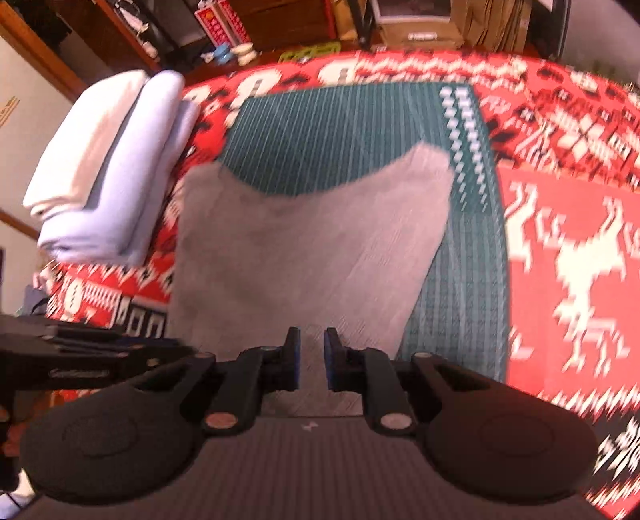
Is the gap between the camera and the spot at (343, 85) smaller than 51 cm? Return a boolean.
true

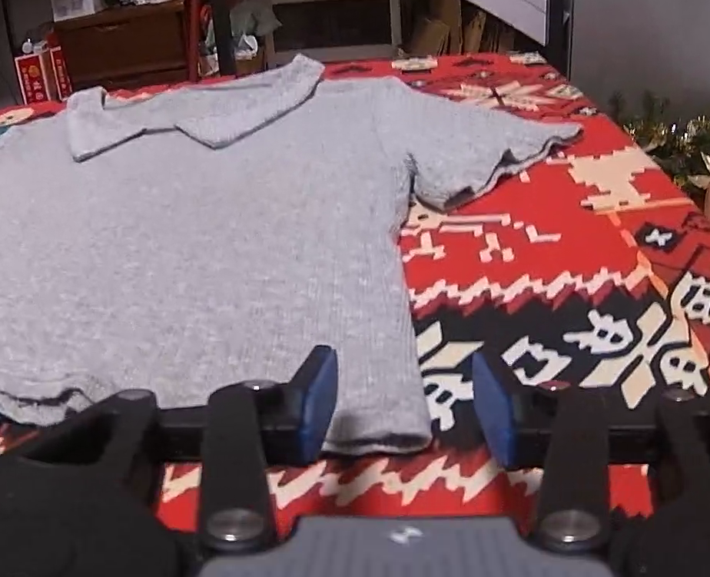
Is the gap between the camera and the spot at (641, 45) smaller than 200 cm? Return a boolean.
true

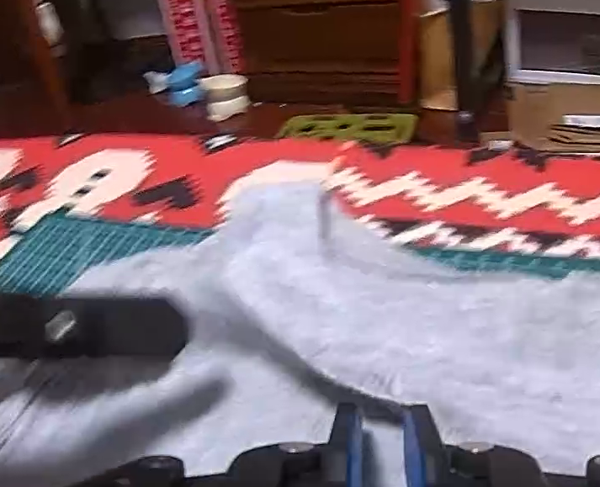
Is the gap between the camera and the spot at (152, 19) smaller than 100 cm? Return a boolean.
false

